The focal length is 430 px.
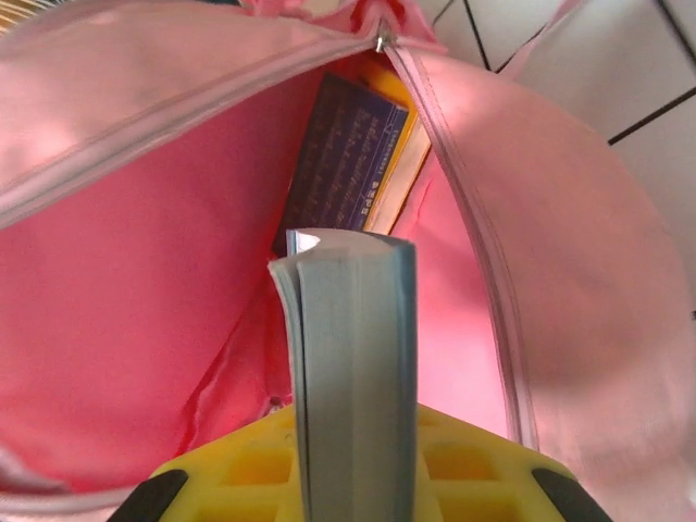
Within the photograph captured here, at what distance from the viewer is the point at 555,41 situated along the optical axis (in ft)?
0.894

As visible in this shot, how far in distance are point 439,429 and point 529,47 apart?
0.977ft

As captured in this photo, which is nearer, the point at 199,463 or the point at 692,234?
the point at 199,463

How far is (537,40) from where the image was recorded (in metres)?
0.282

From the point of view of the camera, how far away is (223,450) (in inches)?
2.69

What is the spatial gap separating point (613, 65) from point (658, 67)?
0.025 meters

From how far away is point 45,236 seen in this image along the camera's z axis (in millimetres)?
208

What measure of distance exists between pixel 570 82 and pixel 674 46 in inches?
2.11

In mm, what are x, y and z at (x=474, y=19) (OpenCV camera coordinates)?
(100, -195, 336)

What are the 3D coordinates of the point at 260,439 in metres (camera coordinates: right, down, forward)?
(-0.015, 0.029, 0.072)

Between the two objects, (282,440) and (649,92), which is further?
(649,92)

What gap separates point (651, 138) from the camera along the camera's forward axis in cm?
21.7

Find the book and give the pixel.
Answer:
[353, 360]

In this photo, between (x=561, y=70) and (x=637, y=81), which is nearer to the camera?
(x=637, y=81)

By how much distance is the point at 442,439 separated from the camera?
0.070 meters

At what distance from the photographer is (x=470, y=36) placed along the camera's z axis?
33.8cm

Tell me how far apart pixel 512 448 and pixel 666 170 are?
0.207 meters

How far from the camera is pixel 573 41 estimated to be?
0.261 meters
